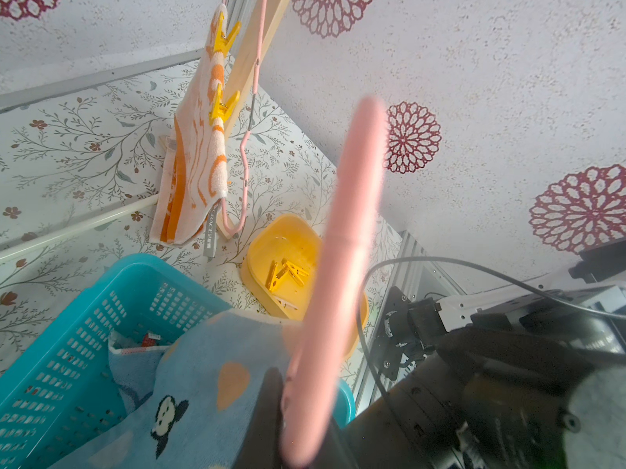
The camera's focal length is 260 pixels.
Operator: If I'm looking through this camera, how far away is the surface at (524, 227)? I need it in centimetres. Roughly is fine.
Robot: 68 centimetres.
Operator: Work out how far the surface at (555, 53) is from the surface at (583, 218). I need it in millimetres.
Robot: 331 millimetres.
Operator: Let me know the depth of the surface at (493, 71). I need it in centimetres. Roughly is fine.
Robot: 55 centimetres.
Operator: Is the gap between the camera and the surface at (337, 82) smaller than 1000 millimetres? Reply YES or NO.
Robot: YES.
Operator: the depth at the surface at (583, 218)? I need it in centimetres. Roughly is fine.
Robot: 61 centimetres.
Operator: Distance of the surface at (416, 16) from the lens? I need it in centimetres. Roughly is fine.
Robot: 55 centimetres.
